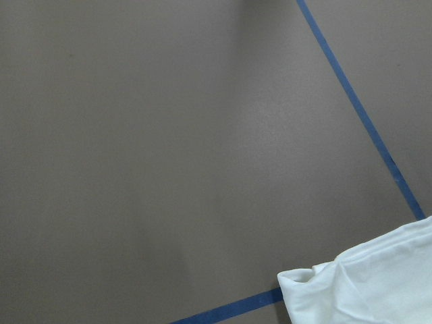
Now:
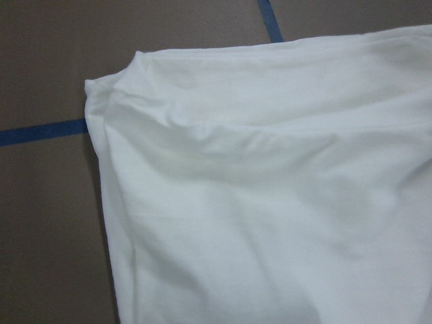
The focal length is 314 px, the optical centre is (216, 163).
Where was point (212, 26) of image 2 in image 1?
[358, 191]
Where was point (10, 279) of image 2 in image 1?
out of view
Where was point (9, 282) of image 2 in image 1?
out of view
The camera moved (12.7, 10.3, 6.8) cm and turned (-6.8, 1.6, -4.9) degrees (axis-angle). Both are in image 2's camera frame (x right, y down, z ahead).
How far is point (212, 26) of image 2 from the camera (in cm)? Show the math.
Same point in image 1: (358, 191)
Lens distortion: small
With the camera's turn undone = (358, 191) rotated by (6.8, -1.6, 4.9) degrees = (346, 165)
Parallax in y = 165 - 26 = 139 px
Pixels from centre = 165 - 163 = 2 px
Depth = (focal length * move down - pixels from centre * move ahead) / parallax = (314 * 10.3 - 2 * 6.8) / 139 = (3234.2 - 13.6) / 139 = 3220.6 / 139 = 23.2 cm
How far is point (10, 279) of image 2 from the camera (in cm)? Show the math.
Same point in image 1: out of view, so can't triangulate
Estimated depth: about 17.1 cm
